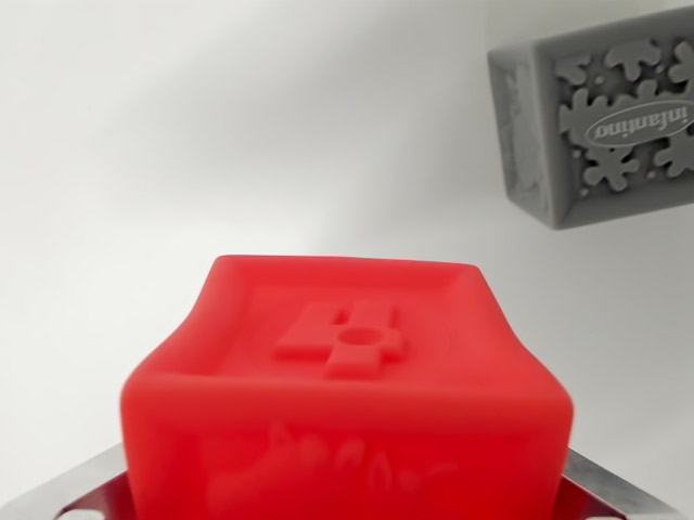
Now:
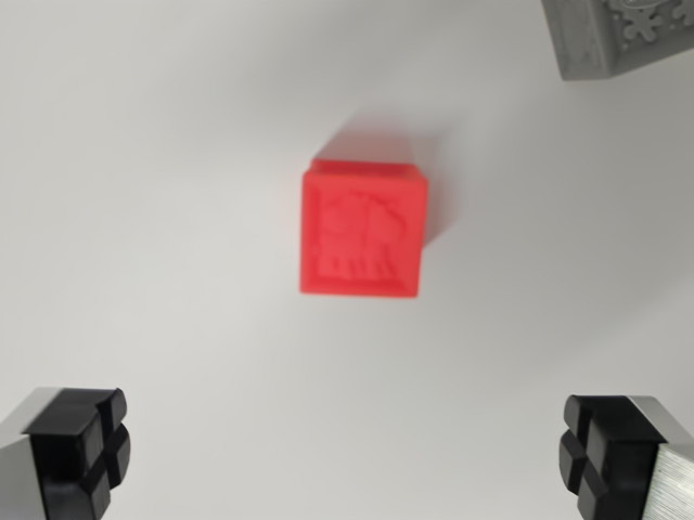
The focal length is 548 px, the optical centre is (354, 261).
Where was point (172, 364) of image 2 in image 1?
out of view
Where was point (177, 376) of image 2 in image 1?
out of view
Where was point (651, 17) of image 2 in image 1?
[624, 160]
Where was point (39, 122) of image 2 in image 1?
out of view
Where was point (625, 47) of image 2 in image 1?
[583, 193]
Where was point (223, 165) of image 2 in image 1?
[65, 236]
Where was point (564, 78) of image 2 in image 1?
[510, 198]
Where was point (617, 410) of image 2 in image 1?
on the gripper
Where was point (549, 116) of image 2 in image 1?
[487, 237]
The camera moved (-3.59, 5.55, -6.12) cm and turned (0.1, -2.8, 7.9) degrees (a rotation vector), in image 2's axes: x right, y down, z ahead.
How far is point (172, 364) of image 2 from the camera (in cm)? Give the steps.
Same point in image 1: out of view, so can't triangulate
Depth ≈ 31.8 cm
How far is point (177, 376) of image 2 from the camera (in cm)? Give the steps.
Same point in image 1: out of view, so can't triangulate
Depth ≈ 32.0 cm
